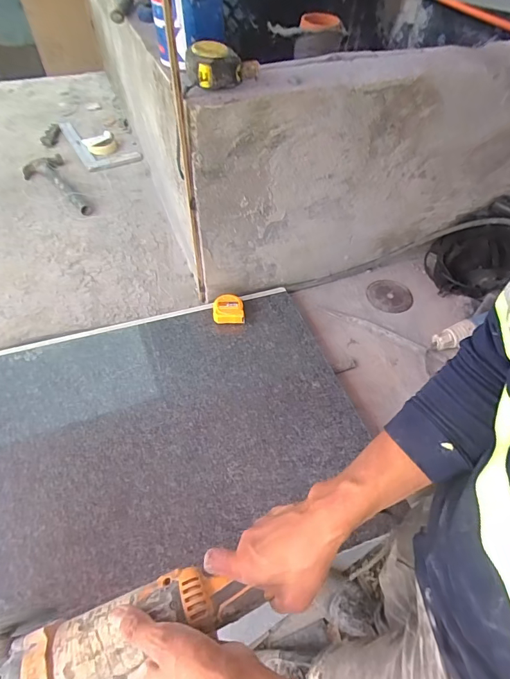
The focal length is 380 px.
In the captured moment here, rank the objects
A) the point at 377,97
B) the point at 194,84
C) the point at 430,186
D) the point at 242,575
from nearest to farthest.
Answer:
1. the point at 242,575
2. the point at 194,84
3. the point at 377,97
4. the point at 430,186

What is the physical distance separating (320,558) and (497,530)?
0.160 meters

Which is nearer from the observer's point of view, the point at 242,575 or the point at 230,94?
the point at 242,575

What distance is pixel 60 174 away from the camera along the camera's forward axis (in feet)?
3.745

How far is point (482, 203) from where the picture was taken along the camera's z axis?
0.904 metres

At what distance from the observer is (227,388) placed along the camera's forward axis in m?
0.666

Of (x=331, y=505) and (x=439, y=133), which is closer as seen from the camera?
(x=331, y=505)

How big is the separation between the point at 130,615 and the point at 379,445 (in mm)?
288

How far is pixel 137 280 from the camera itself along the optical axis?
2.877 ft

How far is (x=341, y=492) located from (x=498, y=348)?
0.614 feet

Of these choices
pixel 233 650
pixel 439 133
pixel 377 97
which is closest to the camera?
pixel 233 650

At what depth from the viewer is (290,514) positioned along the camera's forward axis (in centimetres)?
39.5

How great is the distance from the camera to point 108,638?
0.366 meters

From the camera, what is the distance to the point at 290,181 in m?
0.660

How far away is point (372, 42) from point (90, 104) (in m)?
1.315

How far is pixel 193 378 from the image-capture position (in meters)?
0.682

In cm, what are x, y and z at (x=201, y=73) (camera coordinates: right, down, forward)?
(-7.2, -35.8, 51.7)

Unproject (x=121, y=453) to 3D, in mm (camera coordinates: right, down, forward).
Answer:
(-205, 174, 588)

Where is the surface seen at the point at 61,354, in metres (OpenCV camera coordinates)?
(-0.356, 0.028, 0.707)

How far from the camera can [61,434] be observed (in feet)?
1.990

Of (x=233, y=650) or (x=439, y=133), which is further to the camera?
(x=439, y=133)

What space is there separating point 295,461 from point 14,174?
47.44 inches

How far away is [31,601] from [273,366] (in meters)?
0.467
